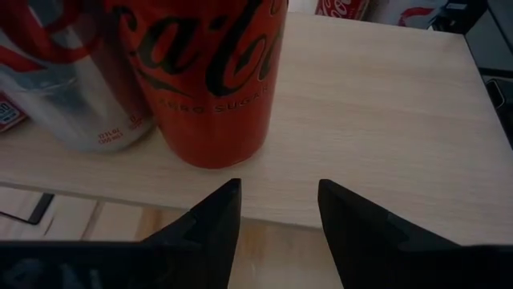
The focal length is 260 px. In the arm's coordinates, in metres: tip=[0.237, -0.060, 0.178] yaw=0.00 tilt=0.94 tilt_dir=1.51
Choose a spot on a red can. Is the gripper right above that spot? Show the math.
Red can: at (13, 116)
Spot straight below the gripper: (269, 224)
Error right in the picture ≈ -0.153 m
Error up in the picture ≈ 0.053 m
Picture right, in the arm's axes = (cos(yaw), sin(yaw)) = (cos(0.00), sin(0.00)) = (1.000, 0.000)
Picture up, in the arm's axes = (-sin(yaw), cos(yaw)) = (0.000, 1.000)
Move = error right * picture right + error up * picture up = -0.153 * (1.000, 0.000) + 0.053 * (0.000, 1.000) = (-0.153, 0.053) m
Goal = tip + move = (0.237, -0.060) + (-0.153, 0.053) = (0.084, -0.007) m
Length of the move = sqrt((-0.153)^2 + 0.053^2) = 0.162 m
Lined up (within 0.02 m)? 0.162 >= 0.02, so no
